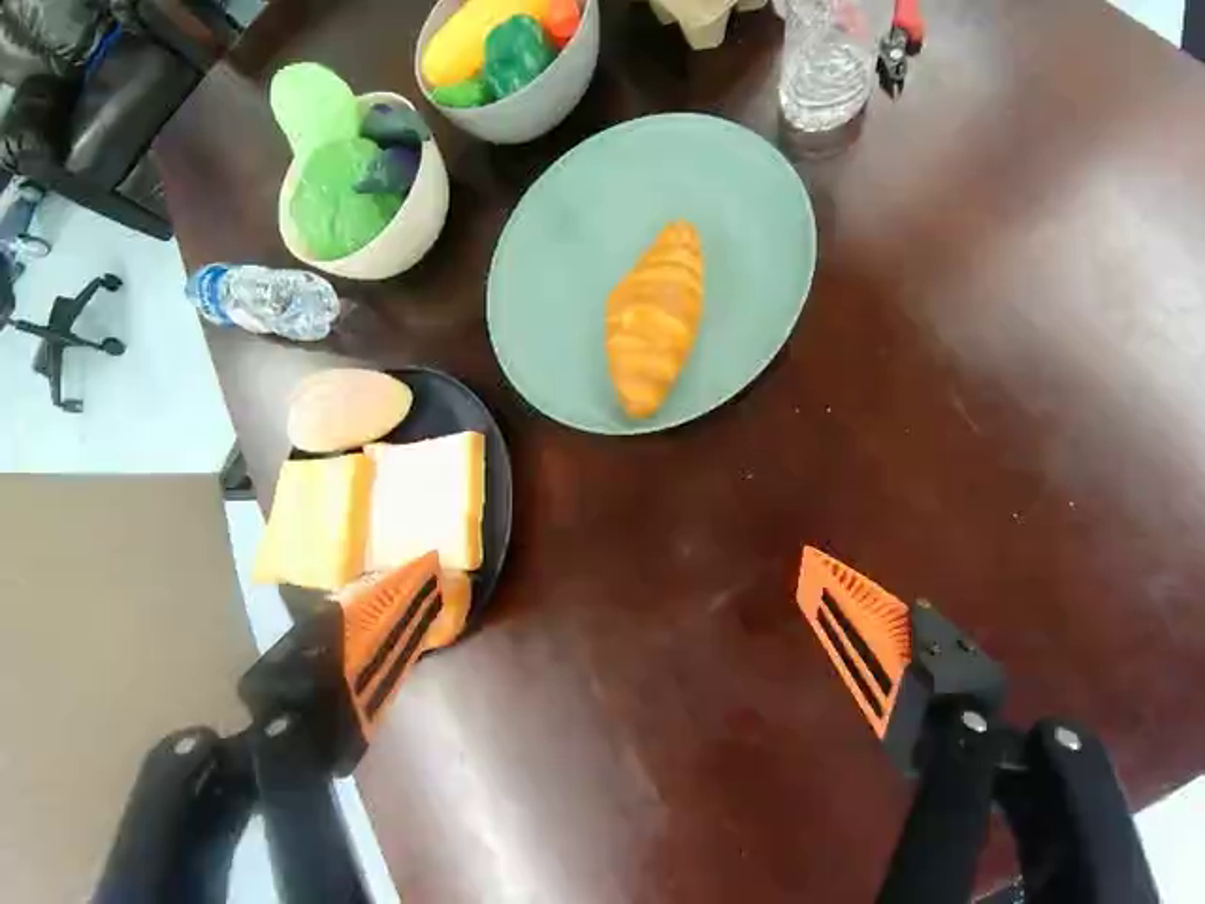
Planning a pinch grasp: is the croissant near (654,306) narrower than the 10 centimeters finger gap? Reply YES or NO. YES
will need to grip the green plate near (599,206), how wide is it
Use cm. I'd estimate 25.5 centimeters.
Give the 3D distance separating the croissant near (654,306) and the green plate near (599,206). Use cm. Close to 13.5 centimeters.
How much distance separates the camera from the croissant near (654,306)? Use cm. The croissant near (654,306) sits about 29.9 centimeters away.
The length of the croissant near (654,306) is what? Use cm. That's around 13.1 centimeters.
